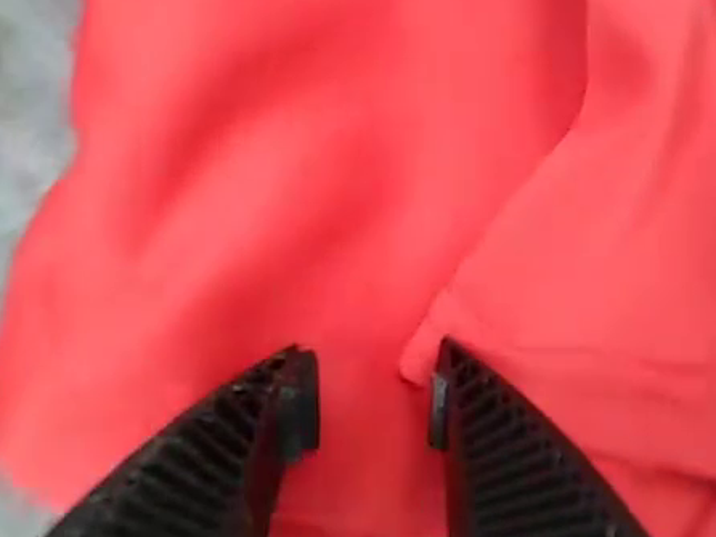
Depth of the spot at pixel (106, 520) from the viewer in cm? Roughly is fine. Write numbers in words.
nine centimetres

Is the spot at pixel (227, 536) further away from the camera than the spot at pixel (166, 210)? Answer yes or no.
no

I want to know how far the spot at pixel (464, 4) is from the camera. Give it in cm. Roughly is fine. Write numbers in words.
fifteen centimetres

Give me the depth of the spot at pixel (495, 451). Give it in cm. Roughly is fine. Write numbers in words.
eleven centimetres

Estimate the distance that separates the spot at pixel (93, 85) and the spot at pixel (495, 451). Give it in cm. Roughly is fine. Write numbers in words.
nine centimetres

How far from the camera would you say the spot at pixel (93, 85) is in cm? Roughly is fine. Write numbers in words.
thirteen centimetres

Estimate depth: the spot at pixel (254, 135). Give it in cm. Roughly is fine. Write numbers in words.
fourteen centimetres

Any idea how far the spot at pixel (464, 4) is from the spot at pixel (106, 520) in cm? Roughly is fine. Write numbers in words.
eleven centimetres

